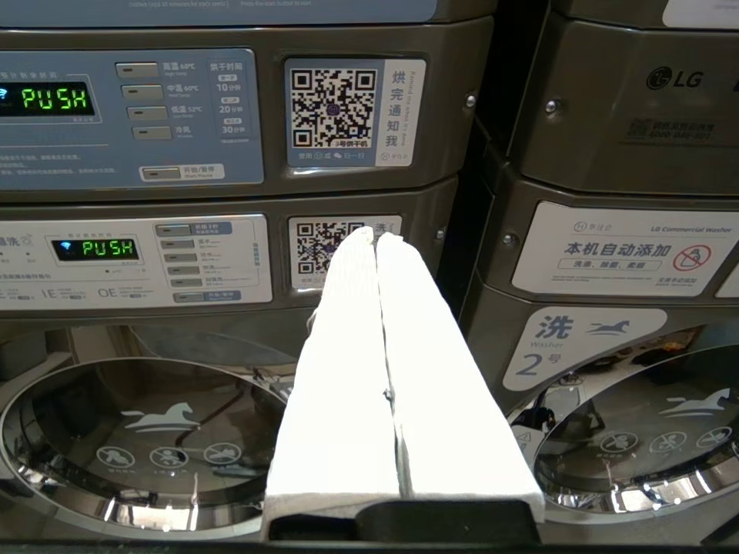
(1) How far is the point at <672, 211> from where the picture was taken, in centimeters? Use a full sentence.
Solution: The point at <672, 211> appears at a camera distance of 46.7 cm.
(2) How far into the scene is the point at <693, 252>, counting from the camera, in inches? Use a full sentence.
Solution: The point at <693, 252> appears at a camera distance of 19.8 in.
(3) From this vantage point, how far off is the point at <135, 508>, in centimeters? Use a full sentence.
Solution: From the lens, the point at <135, 508> is about 73.9 cm away.
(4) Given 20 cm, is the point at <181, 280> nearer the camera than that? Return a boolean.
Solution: false
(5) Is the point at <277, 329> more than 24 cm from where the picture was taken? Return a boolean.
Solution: true
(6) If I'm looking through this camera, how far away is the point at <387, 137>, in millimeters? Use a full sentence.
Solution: The depth of the point at <387, 137> is 397 mm.
